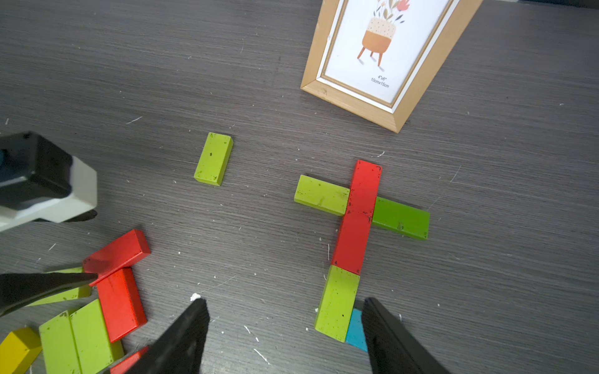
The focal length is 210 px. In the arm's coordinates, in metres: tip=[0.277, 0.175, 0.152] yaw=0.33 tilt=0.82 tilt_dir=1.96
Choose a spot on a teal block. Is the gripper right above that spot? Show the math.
Teal block: at (355, 330)
Spot straight below the gripper: (297, 287)
Offset right in the image ~ 0.054 m
Offset up in the image ~ -0.034 m
Image right, in the arm's axes = (cos(yaw), sin(yaw)) = (cos(0.33), sin(0.33)) = (0.946, 0.324)
Image up, in the arm's axes = (-sin(yaw), cos(yaw)) = (-0.324, 0.946)
Move = offset right * image right + offset up * image up = 0.054 * (0.946, 0.324) + (-0.034) * (-0.324, 0.946) = (0.062, -0.015) m
New position = tip + move = (0.277, 0.175) + (0.062, -0.015) = (0.339, 0.160) m
Length of the move = sqrt(0.062**2 + (-0.015)**2) = 0.064 m
Lined up (within 0.02 m)? 0.064 >= 0.02, so no
